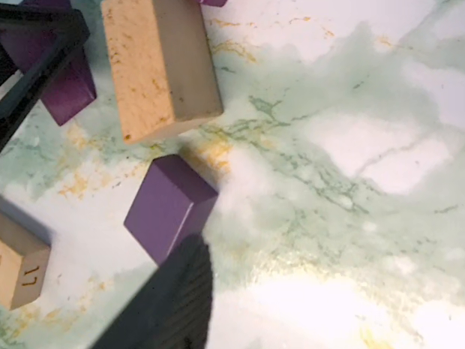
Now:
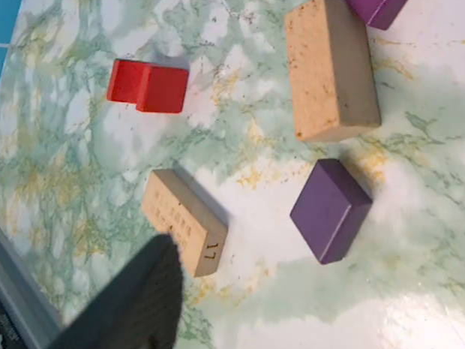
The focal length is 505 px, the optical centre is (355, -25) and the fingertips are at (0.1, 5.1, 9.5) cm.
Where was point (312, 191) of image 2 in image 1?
[149, 192]
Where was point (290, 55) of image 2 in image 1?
[112, 49]
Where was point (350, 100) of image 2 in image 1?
[185, 93]
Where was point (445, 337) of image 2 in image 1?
[299, 315]
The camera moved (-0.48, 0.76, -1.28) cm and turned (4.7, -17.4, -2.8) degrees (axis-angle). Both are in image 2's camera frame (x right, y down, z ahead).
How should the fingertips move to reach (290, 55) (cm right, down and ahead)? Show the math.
Match in image 1: (112, 49)
Lens distortion: small
With the camera's turn undone = (112, 49) rotated by (-4.7, 17.4, 2.8) degrees = (275, 76)
Disparity in y = 76 - 55 = 21 px
Pixels from centre = 76 - (-25) = 101 px
Depth = (focal length · move down - pixels from centre · move ahead) / disparity = (505 · 0.76 - 101 · (-1.28)) / 21 = (383.8 - (-129.28)) / 21 = 513.08 / 21 = 24.4 cm
Right of the camera ≈ -3.2 cm
Down from the camera ≈ 3.6 cm
Offset = (right, down, depth) - fingertips = (-3.2, 3.6, 24.4) - (0.1, 5.1, 9.5) = (-3.3, -1.5, 14.9) cm
Is that point where the fingertips would close? no
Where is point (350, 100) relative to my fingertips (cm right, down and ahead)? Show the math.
Match in image 1: (185, 93)
Lens distortion: small
With the camera's turn undone = (185, 93) rotated by (-4.7, 17.4, 2.8) degrees = (336, 126)
Disparity in y = 126 - 100 = 26 px
Pixels from centre = 126 - (-25) = 151 px
Depth = (focal length · move down - pixels from centre · move ahead) / disparity = (505 · 0.76 - 151 · (-1.28)) / 26 = (383.8 - (-193.28)) / 26 = 577.08 / 26 = 22.2 cm
Right of the camera ≈ -0.2 cm
Down from the camera ≈ 5.2 cm
Offset = (right, down, depth) - fingertips = (-0.2, 5.2, 22.2) - (0.1, 5.1, 9.5) = (-0.3, 0.1, 12.7) cm
Is that point where the fingertips would close? no
